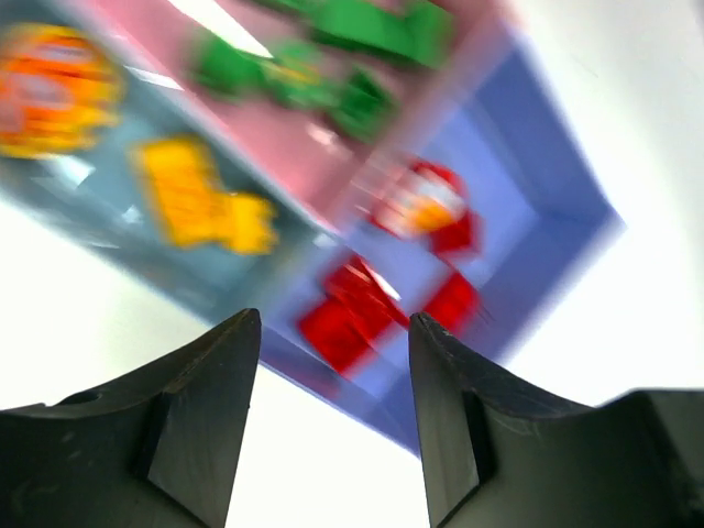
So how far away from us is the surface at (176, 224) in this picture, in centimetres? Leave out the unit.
23.0
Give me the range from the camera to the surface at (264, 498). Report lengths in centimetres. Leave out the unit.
34.4
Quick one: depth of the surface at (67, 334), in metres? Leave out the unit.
0.249
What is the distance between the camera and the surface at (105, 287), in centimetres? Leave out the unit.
25.0
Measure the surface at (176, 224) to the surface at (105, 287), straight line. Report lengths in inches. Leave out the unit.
2.5
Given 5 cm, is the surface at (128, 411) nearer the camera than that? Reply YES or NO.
NO.
